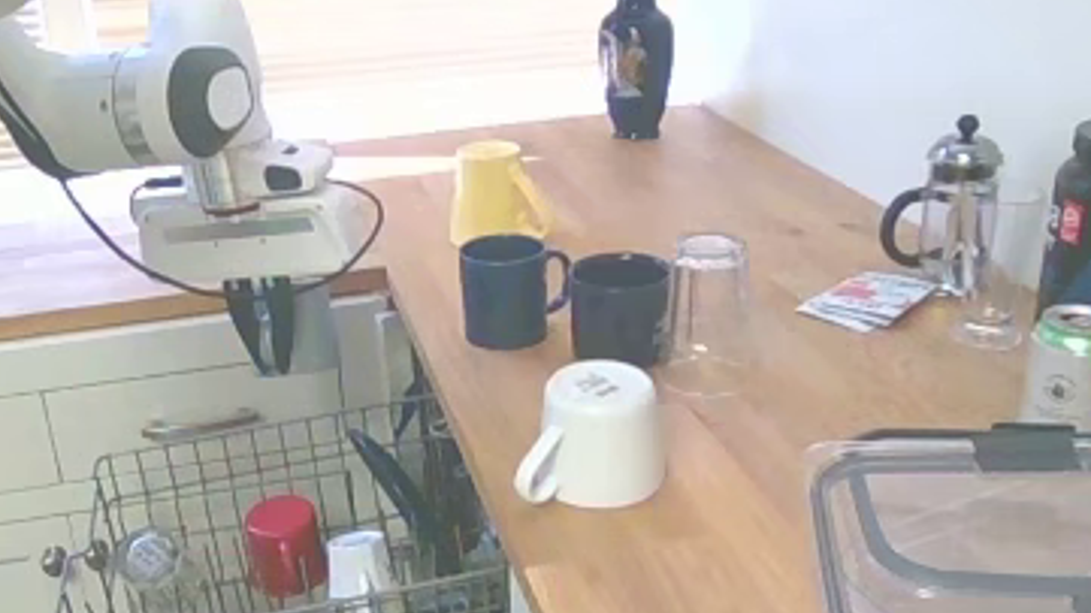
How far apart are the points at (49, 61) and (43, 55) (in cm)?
0.6
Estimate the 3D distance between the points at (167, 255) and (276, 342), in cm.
12.6
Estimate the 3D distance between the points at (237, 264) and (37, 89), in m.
0.236
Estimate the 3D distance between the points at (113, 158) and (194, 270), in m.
0.172
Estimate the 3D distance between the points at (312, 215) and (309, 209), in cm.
0.6
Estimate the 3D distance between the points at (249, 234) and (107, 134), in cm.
17.7
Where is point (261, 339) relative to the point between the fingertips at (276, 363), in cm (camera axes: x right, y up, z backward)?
-1.2, 2.3, 1.5
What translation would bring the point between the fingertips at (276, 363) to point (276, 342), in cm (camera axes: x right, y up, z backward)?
0.3, 2.1, 2.2
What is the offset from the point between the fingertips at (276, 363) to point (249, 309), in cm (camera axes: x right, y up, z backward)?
-2.0, 5.1, 3.0
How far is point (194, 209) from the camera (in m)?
1.049
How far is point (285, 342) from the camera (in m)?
1.100
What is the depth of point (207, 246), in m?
1.062
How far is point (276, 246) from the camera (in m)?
1.047
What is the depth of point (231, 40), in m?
0.973
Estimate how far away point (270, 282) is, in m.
1.071
